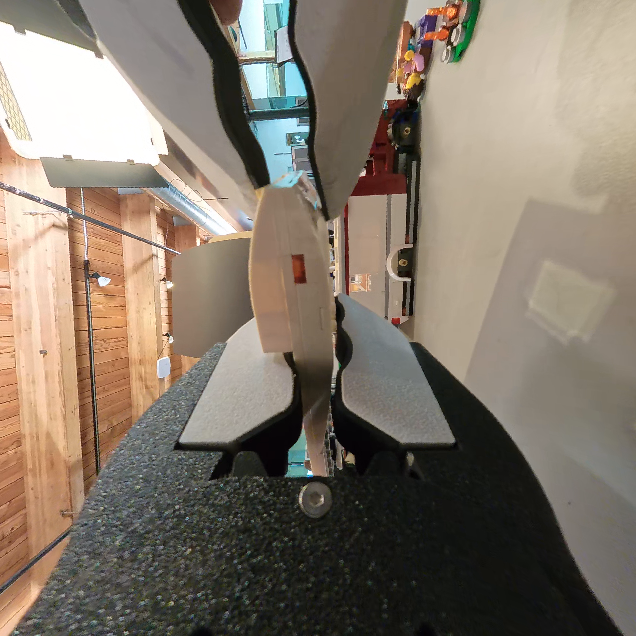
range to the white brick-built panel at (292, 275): 3in
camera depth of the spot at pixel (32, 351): 86in
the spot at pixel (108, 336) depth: 124in
